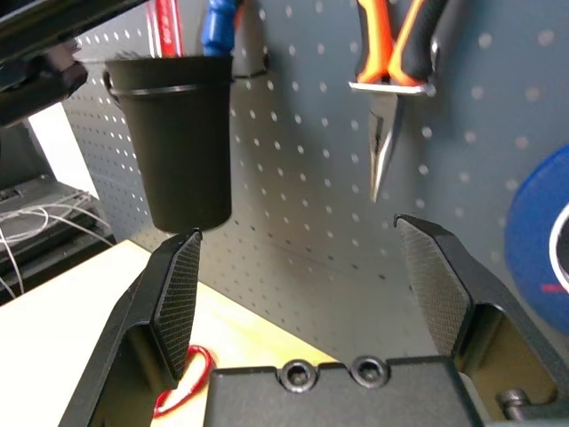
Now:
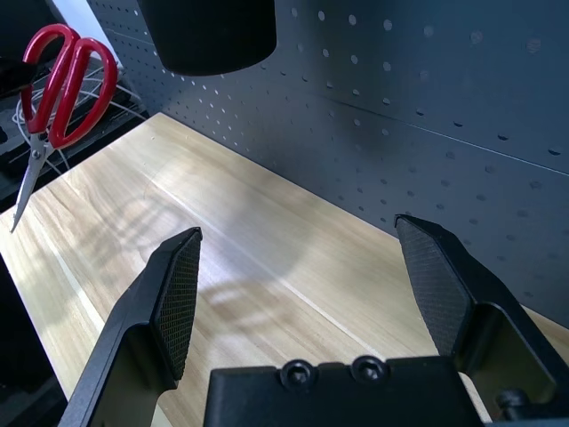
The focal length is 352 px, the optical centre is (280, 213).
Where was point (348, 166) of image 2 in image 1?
[303, 303]
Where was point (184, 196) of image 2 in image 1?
hidden
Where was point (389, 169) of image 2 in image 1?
[336, 307]
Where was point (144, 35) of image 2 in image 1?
[130, 181]
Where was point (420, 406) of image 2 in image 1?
on the gripper
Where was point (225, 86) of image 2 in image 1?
hidden
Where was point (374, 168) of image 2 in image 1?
[324, 306]
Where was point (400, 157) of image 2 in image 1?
[344, 298]
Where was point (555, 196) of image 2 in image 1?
hidden
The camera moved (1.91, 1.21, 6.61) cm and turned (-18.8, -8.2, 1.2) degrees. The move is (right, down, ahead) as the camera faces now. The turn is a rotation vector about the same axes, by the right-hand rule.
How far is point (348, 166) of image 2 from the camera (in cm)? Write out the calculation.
Match in image 1: (303, 303)
Lens distortion: small
Without the rotation = (303, 303) rotated by (18.8, 8.2, -1.2) degrees = (354, 185)
Parallax in y = 185 - 166 = 19 px
Pixels from centre = 185 - 213 = -28 px
Depth = (focal length · move down - pixels from centre · move ahead) / parallax = (352 · 1.21 - (-28) · 6.61) / 19 = (425.92 - (-185.08)) / 19 = 611 / 19 = 32.2 cm
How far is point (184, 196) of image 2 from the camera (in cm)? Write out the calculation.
Match in image 1: hidden, so can't triangulate
Estimated depth ≈ 42.8 cm
